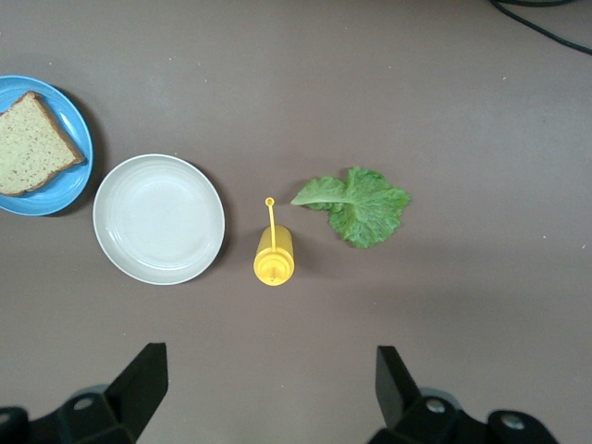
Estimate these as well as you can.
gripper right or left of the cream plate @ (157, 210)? Right
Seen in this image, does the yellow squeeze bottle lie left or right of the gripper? Left
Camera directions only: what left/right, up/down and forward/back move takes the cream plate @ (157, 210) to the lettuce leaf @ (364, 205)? Right: 31.4 cm, up: 0.6 cm, back: 1.7 cm
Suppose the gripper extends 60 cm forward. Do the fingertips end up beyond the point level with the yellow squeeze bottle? Yep
